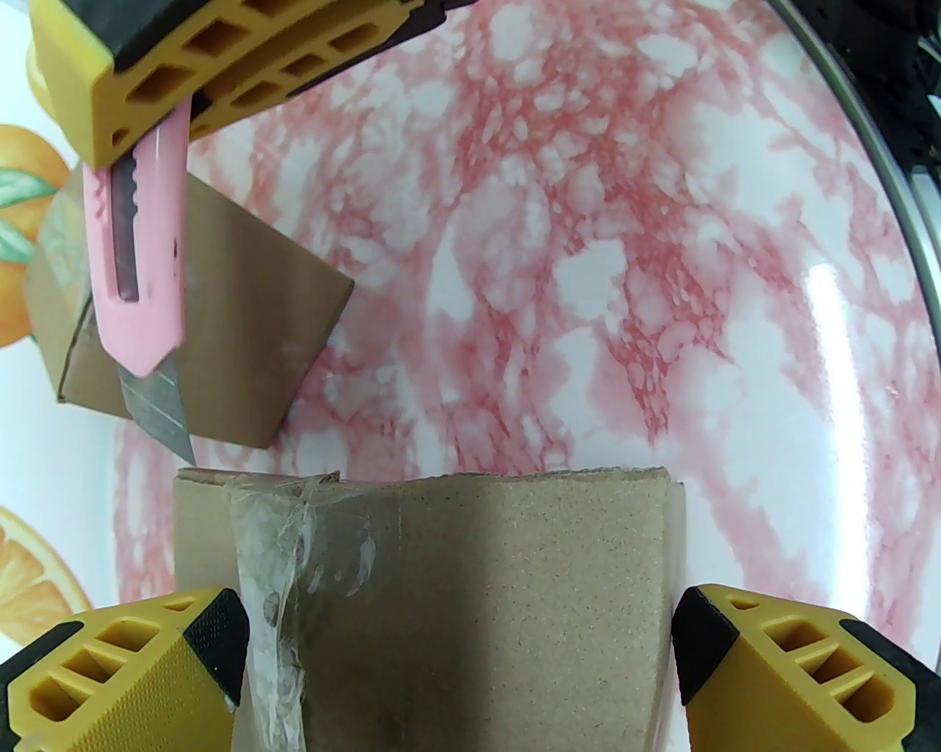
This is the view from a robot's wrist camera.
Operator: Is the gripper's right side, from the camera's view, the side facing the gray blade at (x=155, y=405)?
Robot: no
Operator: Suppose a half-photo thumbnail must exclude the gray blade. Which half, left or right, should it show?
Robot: right
